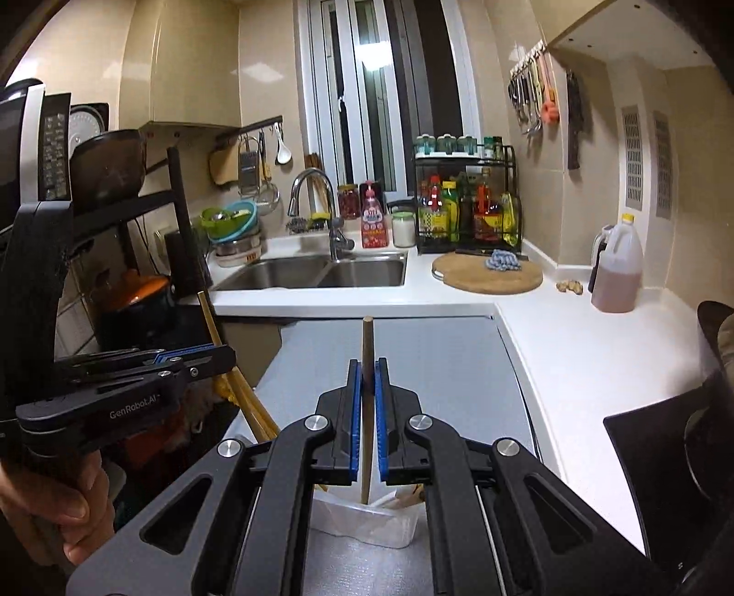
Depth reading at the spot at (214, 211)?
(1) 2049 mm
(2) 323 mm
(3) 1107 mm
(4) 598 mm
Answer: 3
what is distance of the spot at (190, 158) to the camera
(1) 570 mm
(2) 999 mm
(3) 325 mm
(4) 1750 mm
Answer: 2
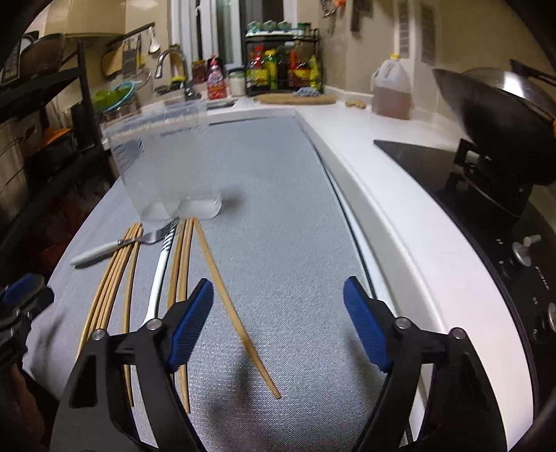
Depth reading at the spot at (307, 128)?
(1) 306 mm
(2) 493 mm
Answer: 2
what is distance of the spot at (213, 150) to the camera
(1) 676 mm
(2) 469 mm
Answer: 2
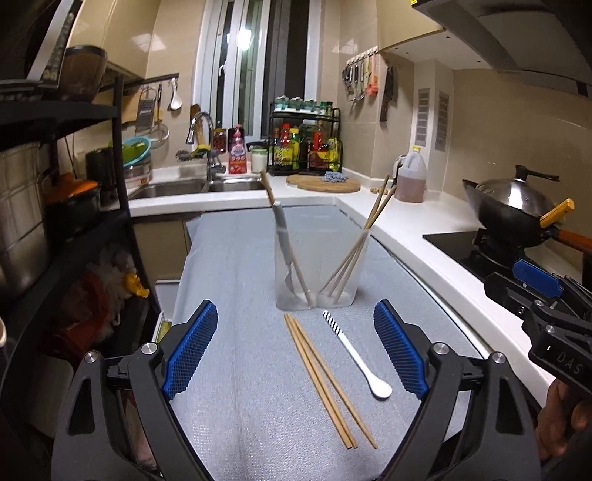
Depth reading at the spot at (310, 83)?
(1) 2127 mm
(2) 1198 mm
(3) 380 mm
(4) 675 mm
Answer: 2
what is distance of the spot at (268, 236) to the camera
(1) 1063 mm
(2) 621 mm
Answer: 2
